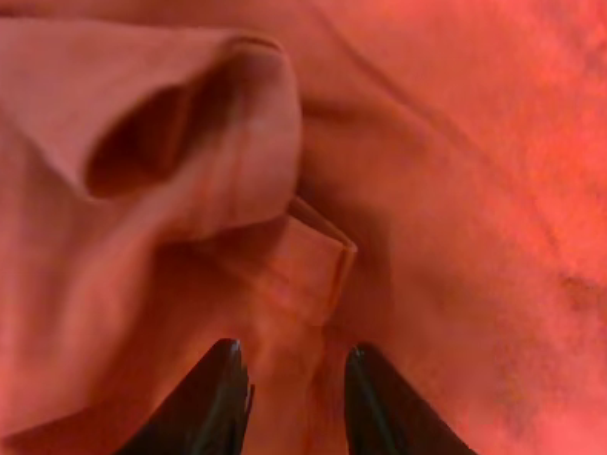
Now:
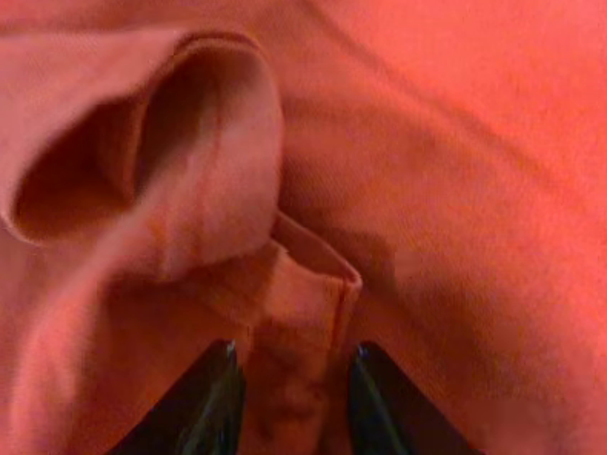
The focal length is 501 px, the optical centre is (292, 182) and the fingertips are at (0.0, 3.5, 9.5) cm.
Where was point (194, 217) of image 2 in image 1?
[228, 189]
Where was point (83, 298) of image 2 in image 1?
[127, 251]
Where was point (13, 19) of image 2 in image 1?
[51, 1]
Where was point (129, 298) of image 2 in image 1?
[165, 254]
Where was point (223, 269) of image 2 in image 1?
[240, 235]
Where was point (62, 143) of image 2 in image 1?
[119, 121]
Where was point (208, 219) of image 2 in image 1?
[240, 191]
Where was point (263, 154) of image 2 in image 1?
[286, 143]
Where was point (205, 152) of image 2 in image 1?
[236, 138]
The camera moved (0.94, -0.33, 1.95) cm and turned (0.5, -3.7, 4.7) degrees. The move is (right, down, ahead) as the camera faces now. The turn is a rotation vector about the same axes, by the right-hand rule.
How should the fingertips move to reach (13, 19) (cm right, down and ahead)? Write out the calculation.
In image 1: (51, 1)
Lens distortion: small
With the camera's turn undone = (51, 1) rotated by (-0.5, 3.7, -4.7) degrees = (77, 29)
Disparity in x = 77 − 13 = 64 px
Pixels from centre = 77 − 292 = -215 px
Depth = (focal length × move right − pixels from centre × move ahead) ÷ disparity = (501 × 0.94 − (-215) × 1.95) ÷ 64 = (470.94 − (-419.25)) ÷ 64 = 890.19 ÷ 64 = 13.9 cm
Right of the camera = (x − centre x) × depth ÷ focal length = (13 − 292) × 13.9 ÷ 501 = -7.7 cm
Down from the camera = (y − centre y) × depth ÷ focal length = (19 − 182) × 13.9 ÷ 501 = -4.5 cm
From the fingertips = (right, down, depth) − fingertips = (-7.7, -4.5, 13.9) − (0.0, 3.5, 9.5) = (-7.7, -8.0, 4.4) cm
Between the fingers? no
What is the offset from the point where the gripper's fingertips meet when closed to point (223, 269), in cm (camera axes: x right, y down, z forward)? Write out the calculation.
In image 1: (240, 235)
Lens distortion: small
With the camera's turn undone = (240, 235) rotated by (-0.5, 3.7, -4.7) degrees = (277, 242)
Disparity in x = 277 − 223 = 54 px
Pixels from centre = 277 − 292 = -15 px
Depth = (focal length × move right − pixels from centre × move ahead) ÷ disparity = (501 × 0.94 − (-15) × 1.95) ÷ 54 = (470.94 − (-29.25)) ÷ 54 = 500.19 ÷ 54 = 9.3 cm
Right of the camera = (x − centre x) × depth ÷ focal length = (223 − 292) × 9.3 ÷ 501 = -1.3 cm
Down from the camera = (y − centre y) × depth ÷ focal length = (269 − 182) × 9.3 ÷ 501 = 1.6 cm
From the fingertips = (right, down, depth) − fingertips = (-1.3, 1.6, 9.3) − (0.0, 3.5, 9.5) = (-1.3, -1.9, -0.2) cm
Between the fingers? maybe
